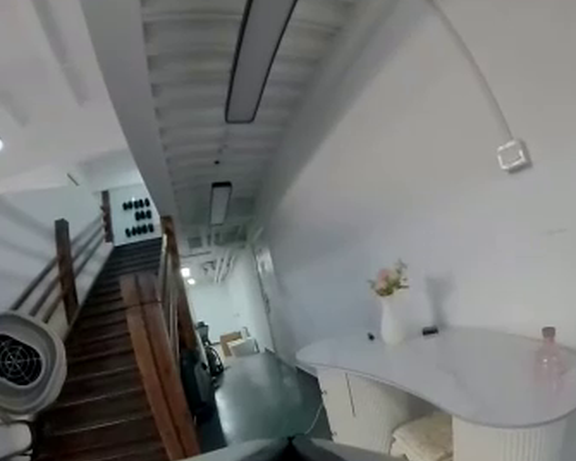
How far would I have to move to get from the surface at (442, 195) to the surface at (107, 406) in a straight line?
2488mm.
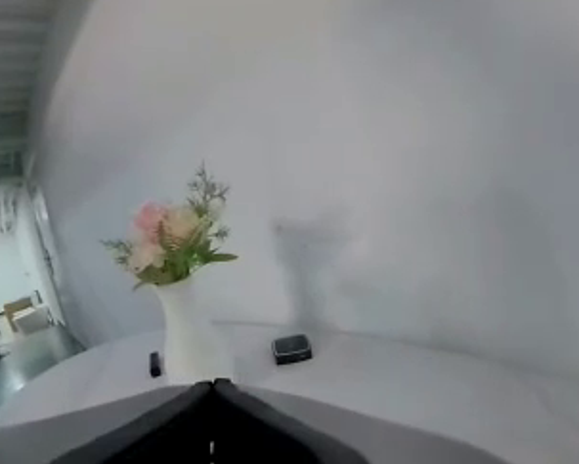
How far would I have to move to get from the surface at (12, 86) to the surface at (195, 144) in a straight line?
2387mm.
